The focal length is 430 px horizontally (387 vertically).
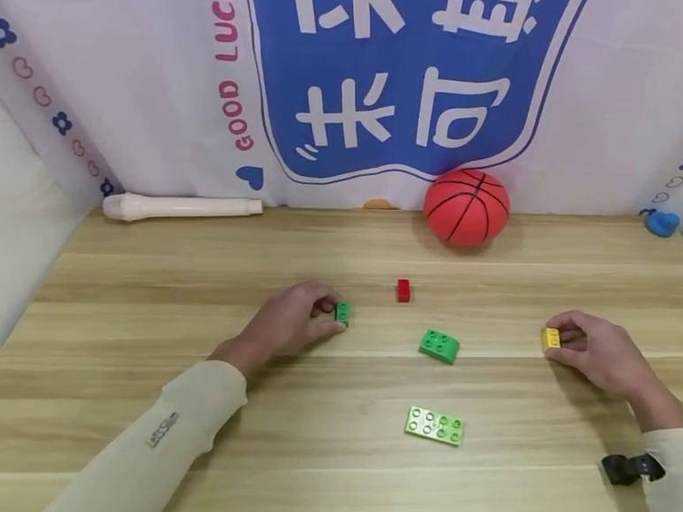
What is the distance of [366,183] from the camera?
68.5 cm

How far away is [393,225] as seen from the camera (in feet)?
2.335

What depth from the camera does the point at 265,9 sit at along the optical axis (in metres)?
0.444

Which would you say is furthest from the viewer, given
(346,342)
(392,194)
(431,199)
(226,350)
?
(392,194)

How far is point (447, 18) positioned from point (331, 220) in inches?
14.74

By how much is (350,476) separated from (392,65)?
51.9cm

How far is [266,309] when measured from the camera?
53.2cm

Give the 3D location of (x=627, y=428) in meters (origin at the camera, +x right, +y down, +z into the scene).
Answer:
(0.345, 0.233, 0.492)

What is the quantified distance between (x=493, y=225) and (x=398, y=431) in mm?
331

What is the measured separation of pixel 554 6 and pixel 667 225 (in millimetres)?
464

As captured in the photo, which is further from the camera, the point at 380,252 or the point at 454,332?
the point at 380,252

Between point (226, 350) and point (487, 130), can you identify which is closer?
point (226, 350)

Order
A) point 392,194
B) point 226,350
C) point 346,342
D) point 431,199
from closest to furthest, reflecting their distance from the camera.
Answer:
point 226,350 < point 346,342 < point 431,199 < point 392,194

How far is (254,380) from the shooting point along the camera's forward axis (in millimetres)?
540

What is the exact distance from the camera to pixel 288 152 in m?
0.626

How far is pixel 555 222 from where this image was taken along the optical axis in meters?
0.723

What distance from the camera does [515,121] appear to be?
581mm

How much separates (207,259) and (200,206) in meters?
0.111

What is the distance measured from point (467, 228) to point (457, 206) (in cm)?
3.9

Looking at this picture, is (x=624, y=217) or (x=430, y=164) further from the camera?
(x=624, y=217)

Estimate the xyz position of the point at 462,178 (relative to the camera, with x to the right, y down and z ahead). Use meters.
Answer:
(0.175, -0.125, 0.599)

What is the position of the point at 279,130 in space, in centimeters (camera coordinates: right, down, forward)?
(-8.4, -19.2, 59.5)

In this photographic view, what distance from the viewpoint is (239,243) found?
0.673 meters
